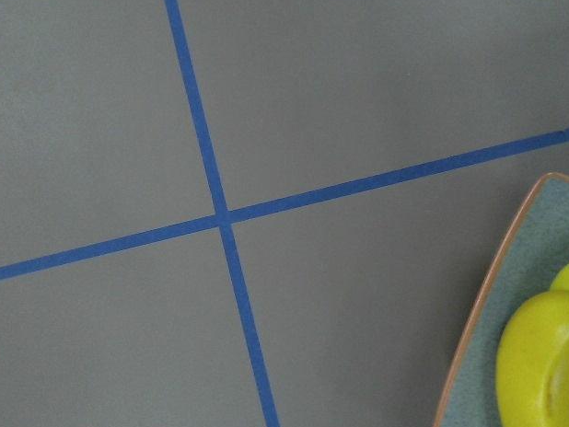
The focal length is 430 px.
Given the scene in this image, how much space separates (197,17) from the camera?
346mm

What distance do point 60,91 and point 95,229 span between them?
11.7 cm

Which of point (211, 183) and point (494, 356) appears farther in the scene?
point (211, 183)

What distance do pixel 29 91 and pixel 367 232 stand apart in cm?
29.8

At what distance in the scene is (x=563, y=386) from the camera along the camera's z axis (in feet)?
0.80

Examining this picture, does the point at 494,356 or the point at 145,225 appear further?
the point at 145,225

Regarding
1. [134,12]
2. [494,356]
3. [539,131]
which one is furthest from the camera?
[134,12]

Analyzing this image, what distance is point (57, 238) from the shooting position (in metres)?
0.34

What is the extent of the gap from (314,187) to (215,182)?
0.08 meters

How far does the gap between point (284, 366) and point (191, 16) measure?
0.29m

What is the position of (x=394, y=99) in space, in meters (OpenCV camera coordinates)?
(0.086, -0.089, 0.334)

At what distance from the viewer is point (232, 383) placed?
1.086 ft

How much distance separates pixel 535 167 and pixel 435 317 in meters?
0.14

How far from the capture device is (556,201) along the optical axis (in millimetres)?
265

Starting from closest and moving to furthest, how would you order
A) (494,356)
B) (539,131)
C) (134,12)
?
(494,356), (539,131), (134,12)

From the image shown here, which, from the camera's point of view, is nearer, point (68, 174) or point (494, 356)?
point (494, 356)

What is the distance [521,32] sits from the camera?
0.33 m

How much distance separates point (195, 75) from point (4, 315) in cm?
24.8

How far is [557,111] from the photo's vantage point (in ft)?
1.07

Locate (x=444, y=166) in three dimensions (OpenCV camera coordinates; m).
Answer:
(0.123, -0.036, 0.329)

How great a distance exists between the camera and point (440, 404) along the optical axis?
264 millimetres

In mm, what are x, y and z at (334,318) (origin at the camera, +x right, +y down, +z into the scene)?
(39, 81, 329)

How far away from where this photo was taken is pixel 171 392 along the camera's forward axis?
1.093 ft
